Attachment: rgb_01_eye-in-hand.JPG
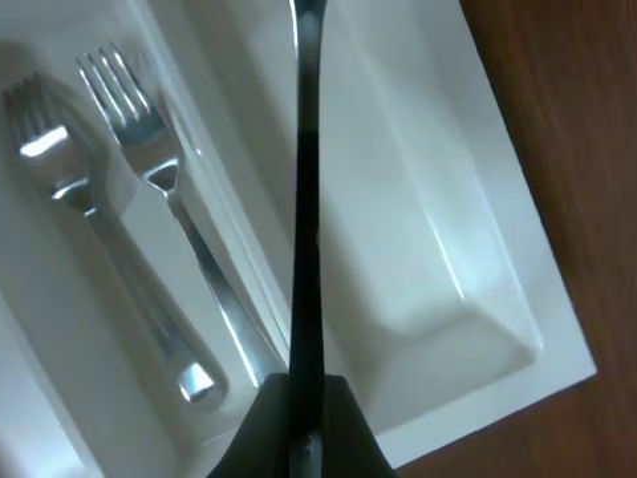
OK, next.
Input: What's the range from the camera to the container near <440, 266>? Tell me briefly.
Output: Looks like 9.4 inches.
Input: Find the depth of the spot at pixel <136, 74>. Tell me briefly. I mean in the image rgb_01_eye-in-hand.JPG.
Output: About 8.2 inches.
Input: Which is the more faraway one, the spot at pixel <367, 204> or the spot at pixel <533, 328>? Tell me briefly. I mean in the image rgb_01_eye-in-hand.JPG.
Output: That's the spot at pixel <367, 204>.
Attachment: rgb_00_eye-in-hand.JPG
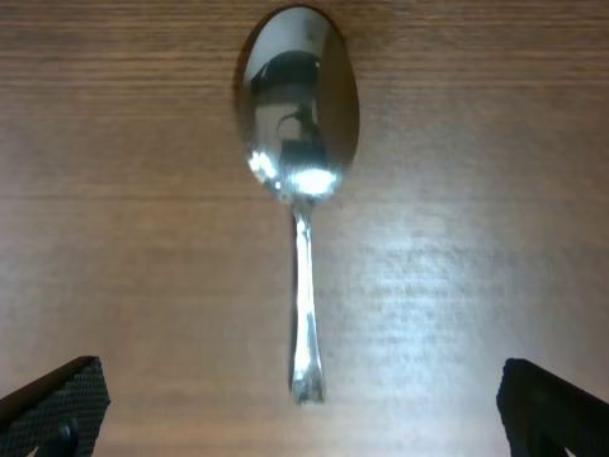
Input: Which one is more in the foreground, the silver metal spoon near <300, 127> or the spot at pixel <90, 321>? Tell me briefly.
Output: The silver metal spoon near <300, 127> is closest.
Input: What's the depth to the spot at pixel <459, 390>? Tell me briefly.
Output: Somewhere near 8.8 inches.
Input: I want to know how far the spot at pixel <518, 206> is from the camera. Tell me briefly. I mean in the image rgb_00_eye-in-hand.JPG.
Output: Approximately 6.7 inches.
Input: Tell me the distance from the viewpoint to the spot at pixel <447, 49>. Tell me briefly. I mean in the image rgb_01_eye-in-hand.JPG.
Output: The spot at pixel <447, 49> sits about 7.1 inches away.
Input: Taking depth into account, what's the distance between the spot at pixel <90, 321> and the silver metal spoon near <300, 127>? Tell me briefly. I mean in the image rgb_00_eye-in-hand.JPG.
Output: About 5.7 inches.
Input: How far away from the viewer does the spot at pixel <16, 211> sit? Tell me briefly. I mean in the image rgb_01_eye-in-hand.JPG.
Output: 7.8 inches from the camera.
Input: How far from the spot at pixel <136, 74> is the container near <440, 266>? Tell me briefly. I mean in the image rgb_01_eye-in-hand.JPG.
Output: ~7.3 inches
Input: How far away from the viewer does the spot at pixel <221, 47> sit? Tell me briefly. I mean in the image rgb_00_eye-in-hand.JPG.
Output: 5.5 inches.
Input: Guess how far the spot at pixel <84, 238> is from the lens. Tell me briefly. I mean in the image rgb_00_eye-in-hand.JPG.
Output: Looks like 7.0 inches.
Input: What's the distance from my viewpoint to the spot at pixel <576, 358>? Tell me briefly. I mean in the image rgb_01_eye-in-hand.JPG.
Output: Looks like 7.8 inches.
